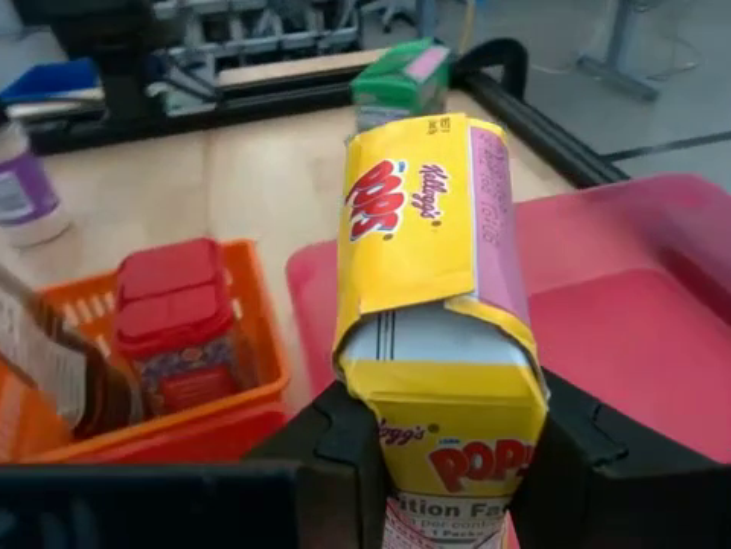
**Question:** camera to the box @ (433, 290) distance pls
[metres] Tell me briefly.
**Answer:** Maybe 0.081 meters.

**Question:** Compare the depth of point (224, 177) and point (32, 414). Which is farther? Tell me briefly.
**Answer:** It's point (224, 177).

**Question:** point (660, 121) vs point (248, 385), which is further away
Tell me briefly.
**Answer:** Point (660, 121) is further.

**Question:** farther from camera: point (718, 28) than point (105, 398)? (yes/no)
**Answer:** yes

